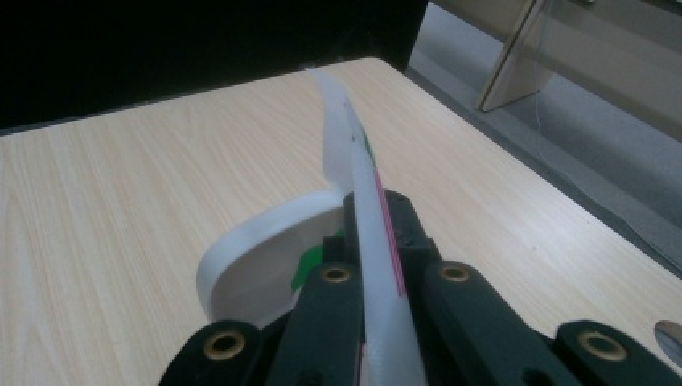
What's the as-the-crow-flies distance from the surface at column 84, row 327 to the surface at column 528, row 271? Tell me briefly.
About 39.4 cm, straight-line.

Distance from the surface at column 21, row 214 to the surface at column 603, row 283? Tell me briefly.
I'd say 56.6 cm.

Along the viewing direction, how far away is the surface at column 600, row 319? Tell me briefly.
About 32.8 cm from the camera.

